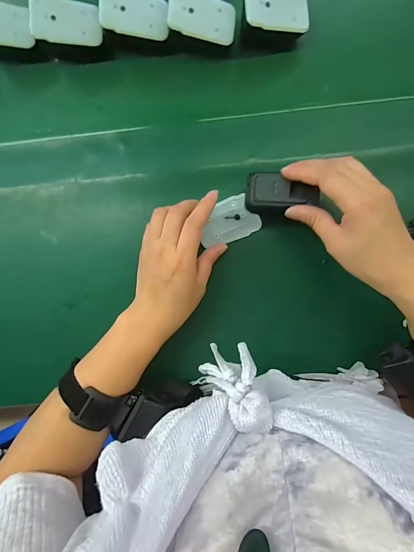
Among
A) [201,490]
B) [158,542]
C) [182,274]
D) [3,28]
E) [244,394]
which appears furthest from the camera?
[3,28]

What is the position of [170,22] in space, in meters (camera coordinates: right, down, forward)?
(-0.035, -0.248, 0.301)

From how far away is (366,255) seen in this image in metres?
0.25

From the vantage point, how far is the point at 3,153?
344 mm

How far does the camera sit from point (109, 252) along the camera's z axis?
364 millimetres

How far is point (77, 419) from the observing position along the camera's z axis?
0.941 ft

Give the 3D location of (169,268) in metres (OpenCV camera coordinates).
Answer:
(-0.034, -0.007, 0.286)

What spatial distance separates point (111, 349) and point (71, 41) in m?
0.32

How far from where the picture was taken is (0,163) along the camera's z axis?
35.0cm

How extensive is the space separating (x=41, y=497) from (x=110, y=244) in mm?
240

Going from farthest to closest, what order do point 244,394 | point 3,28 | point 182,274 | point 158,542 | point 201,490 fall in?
point 3,28 → point 182,274 → point 244,394 → point 201,490 → point 158,542

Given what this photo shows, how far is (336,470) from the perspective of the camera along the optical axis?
18.0cm

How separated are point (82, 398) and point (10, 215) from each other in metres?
0.22

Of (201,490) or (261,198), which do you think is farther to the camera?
(261,198)

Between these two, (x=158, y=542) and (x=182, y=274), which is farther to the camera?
(x=182, y=274)

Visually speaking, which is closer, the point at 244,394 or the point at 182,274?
the point at 244,394

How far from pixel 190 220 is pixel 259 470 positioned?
199 mm

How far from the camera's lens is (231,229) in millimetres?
343

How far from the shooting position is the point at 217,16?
309 mm

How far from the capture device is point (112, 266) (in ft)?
1.21

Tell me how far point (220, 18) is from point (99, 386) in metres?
0.38

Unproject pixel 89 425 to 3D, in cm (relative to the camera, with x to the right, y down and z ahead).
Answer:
(-10.9, 13.8, 29.1)

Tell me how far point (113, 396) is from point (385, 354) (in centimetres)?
25.9
